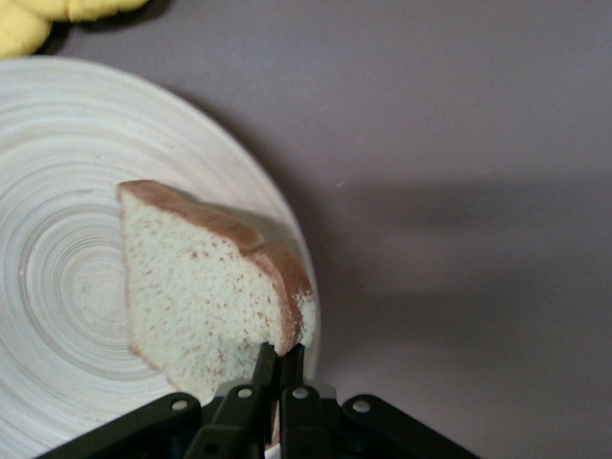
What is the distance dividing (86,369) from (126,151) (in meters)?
0.167

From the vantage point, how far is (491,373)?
25.1cm

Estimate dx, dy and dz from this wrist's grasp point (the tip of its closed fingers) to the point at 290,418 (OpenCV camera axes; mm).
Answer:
(6, -7, -61)

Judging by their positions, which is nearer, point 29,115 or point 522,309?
point 29,115

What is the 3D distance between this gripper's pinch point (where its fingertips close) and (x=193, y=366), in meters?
0.046

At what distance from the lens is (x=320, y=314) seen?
25.4cm

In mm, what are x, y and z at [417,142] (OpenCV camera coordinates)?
(66, -54, 222)

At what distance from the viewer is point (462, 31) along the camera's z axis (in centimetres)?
20.6

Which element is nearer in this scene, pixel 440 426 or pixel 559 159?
pixel 559 159

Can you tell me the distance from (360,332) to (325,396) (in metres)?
0.135

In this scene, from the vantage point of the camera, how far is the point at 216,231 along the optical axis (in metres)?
0.156

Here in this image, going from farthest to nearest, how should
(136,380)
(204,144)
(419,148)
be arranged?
(136,380), (419,148), (204,144)

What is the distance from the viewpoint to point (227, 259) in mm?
154

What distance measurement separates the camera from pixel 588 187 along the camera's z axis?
218 mm

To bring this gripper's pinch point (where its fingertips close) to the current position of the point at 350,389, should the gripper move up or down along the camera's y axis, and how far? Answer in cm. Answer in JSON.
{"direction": "down", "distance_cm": 5.4}

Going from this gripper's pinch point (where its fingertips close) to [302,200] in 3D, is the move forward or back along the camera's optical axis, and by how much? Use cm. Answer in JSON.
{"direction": "forward", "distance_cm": 7.5}

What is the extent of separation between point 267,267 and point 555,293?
19.7 cm

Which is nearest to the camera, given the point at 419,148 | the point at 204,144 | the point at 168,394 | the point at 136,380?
the point at 168,394

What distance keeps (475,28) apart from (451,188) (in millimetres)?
90

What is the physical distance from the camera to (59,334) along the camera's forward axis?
0.270 meters

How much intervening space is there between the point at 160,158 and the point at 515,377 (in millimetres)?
271

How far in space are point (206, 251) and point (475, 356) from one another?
7.75 inches

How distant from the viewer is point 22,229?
9.82 inches

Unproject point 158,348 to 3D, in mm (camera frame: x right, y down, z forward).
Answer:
(-78, 61, 191)

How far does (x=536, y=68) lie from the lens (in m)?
0.206

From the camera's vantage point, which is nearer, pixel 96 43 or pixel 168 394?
pixel 168 394

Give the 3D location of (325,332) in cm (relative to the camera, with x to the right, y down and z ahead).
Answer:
(1.2, 7.0, 25.7)
